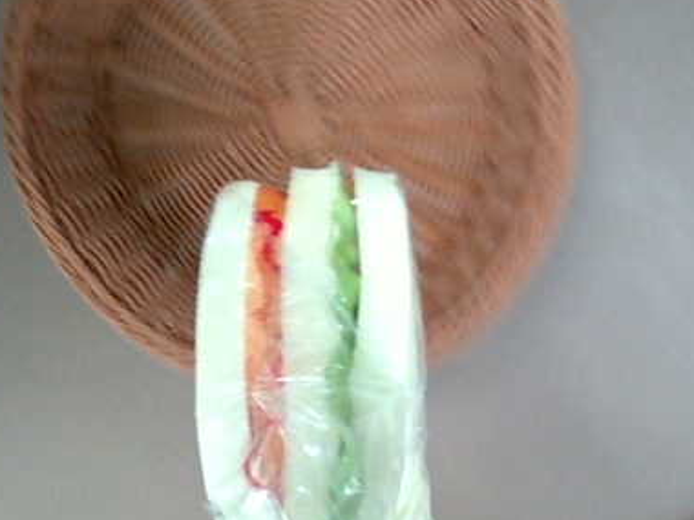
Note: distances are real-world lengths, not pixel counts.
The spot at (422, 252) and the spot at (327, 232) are 25.4 cm apart.
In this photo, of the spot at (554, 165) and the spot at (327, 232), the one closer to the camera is the spot at (327, 232).
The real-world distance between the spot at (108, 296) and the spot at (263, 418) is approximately 29.5 cm.
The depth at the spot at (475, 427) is 45.2 cm.
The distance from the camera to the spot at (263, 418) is 13.3 cm.
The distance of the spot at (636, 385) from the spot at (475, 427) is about 10.6 cm.
